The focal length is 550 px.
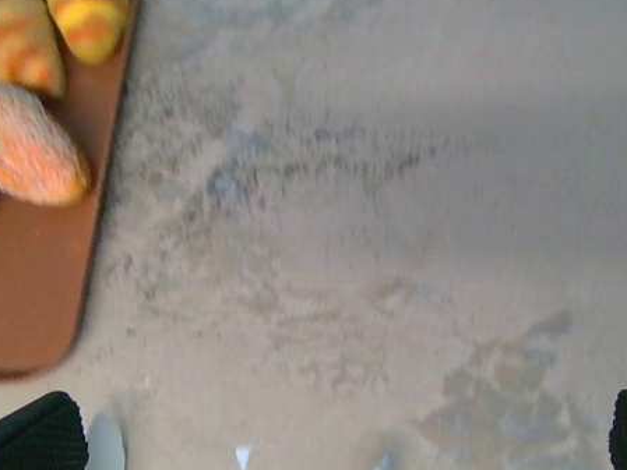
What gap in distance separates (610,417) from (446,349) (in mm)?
99

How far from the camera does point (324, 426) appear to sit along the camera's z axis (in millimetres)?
320

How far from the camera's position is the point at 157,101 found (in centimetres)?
42.4

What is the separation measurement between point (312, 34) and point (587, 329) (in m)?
0.296

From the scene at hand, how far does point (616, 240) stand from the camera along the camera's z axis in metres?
0.343

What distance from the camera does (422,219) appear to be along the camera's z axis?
36.3cm

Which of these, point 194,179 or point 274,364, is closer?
point 274,364

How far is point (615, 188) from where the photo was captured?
1.170 ft

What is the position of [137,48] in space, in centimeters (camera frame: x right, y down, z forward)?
(-14.2, -15.1, 44.7)

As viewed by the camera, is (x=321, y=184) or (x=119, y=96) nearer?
(x=321, y=184)

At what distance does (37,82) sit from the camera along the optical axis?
40.9 cm

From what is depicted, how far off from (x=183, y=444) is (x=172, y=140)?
21.2 cm

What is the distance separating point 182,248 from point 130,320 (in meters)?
0.056

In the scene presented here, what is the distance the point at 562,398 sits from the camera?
31.0cm

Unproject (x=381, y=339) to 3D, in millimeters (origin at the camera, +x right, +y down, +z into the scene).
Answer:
(42, 64, 335)

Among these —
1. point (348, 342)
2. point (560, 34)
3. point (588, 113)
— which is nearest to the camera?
point (348, 342)

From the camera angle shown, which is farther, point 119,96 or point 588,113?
point 119,96

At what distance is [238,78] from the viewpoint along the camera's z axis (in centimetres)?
42.4

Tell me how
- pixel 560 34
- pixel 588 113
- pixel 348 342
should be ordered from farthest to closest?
pixel 560 34, pixel 588 113, pixel 348 342

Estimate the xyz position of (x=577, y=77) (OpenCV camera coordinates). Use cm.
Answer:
(19.5, -11.6, 39.3)

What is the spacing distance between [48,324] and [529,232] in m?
0.318

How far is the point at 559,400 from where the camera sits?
310 mm

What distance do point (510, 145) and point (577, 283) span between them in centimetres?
10.6
